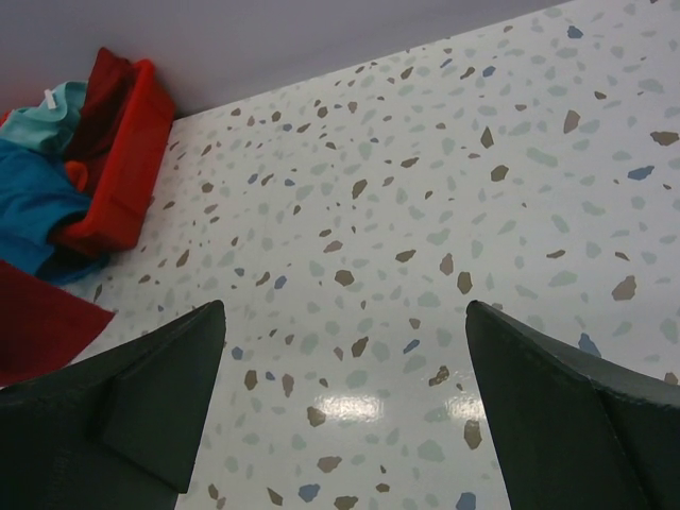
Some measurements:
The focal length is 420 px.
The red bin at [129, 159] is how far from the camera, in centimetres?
53.7 centimeters
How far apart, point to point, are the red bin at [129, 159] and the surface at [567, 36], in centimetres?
53.1 centimeters
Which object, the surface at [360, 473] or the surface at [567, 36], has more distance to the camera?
The surface at [567, 36]
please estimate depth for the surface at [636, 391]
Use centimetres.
7.1 centimeters
